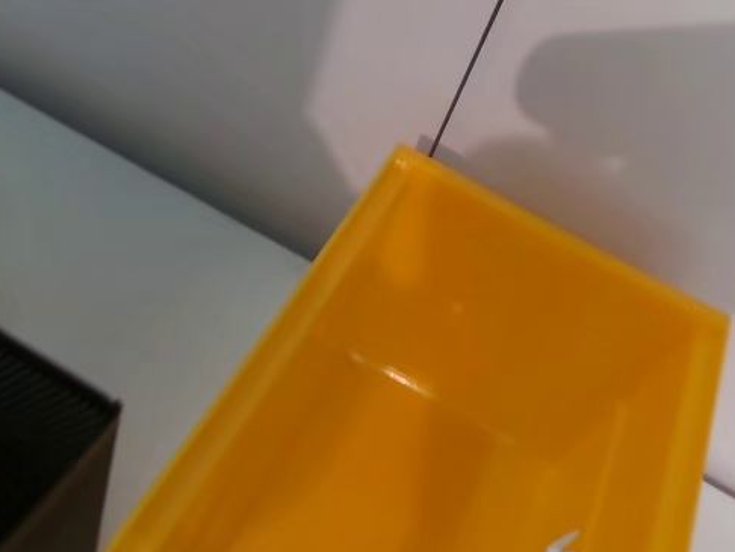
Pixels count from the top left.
The depth gap between the spot at pixel (620,490) and the farther spot at pixel (96,112) is 14.2cm.
The depth at the spot at pixel (120,304) is 41.4cm.
The direct distance between the spot at pixel (120,304) and the spot at pixel (601,442) works out to 21.7cm.
